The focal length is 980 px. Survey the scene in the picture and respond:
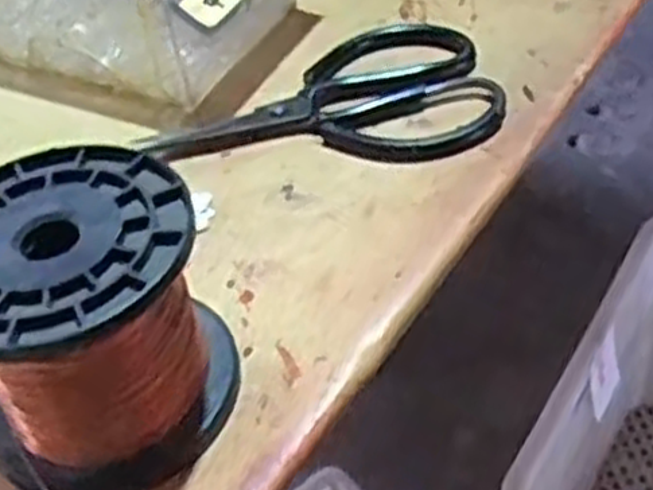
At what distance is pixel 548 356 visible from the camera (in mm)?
1331

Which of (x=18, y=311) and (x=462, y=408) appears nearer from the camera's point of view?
(x=18, y=311)

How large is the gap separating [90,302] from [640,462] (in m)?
1.000

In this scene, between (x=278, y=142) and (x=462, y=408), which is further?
(x=462, y=408)

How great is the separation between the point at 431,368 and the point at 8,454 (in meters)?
0.939

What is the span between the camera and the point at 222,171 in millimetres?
496

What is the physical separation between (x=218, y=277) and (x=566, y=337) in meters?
0.993

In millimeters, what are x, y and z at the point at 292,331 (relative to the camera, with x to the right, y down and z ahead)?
(-13, 36, 413)

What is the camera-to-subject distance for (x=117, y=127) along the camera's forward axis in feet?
1.725

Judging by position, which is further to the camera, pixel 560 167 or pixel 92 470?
pixel 560 167

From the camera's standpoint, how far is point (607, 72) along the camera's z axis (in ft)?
5.513

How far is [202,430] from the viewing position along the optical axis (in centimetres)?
38.3

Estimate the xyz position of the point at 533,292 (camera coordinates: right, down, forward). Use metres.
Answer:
(0.298, 0.069, 1.390)

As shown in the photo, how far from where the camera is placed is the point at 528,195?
1.514 meters

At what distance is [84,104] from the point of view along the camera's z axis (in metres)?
0.546

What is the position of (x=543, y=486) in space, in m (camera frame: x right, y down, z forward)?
(0.193, 0.215, 0.872)

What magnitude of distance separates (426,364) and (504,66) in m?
0.799

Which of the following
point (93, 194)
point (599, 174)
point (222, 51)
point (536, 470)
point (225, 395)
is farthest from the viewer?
point (599, 174)

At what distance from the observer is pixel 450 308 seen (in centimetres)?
134.0

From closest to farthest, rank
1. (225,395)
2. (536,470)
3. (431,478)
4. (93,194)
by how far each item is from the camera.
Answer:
(93,194) → (225,395) → (536,470) → (431,478)

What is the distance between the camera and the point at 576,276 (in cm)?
142.5

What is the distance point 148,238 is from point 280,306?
4.01 inches

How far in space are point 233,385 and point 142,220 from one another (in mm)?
86
